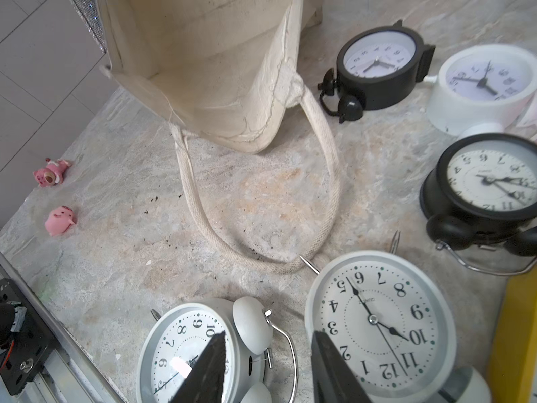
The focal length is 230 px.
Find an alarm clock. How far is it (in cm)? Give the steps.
Location: (383, 60)
Opposite edges: (344, 45), (402, 99)
Apparent size = √((402 - 344)² + (99 - 45)²) = 79 px
Physical size ≈ 10.7 cm
Depth = focal length × physical size / apparent size = 230 × 10.7 / 79 = 31.2 cm
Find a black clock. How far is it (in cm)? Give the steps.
Location: (493, 183)
Opposite edges: (489, 244), (500, 133)
Apparent size = √((500 - 489)² + (244 - 133)²) = 112 px
Physical size ≈ 9.3 cm
Depth = focal length × physical size / apparent size = 230 × 9.3 / 112 = 19.1 cm
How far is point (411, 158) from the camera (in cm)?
26.4
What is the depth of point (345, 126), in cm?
31.3
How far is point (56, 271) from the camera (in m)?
0.381
